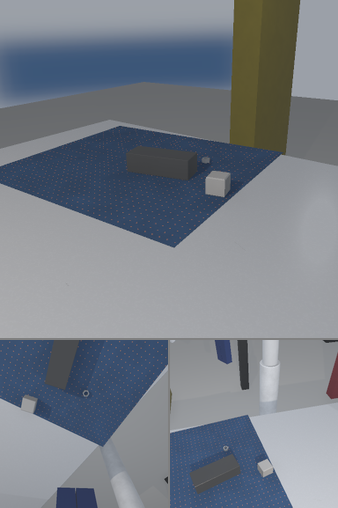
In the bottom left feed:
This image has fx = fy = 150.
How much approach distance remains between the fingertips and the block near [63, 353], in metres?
About 0.237 m, forward only.
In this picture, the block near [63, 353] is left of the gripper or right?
The answer is left.
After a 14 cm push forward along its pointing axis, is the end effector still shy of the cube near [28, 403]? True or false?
true
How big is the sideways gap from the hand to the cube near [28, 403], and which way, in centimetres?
Just about 8.5 cm to the left.
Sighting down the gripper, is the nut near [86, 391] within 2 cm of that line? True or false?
false
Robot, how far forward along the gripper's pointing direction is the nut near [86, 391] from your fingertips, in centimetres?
Approximately 26.4 cm.
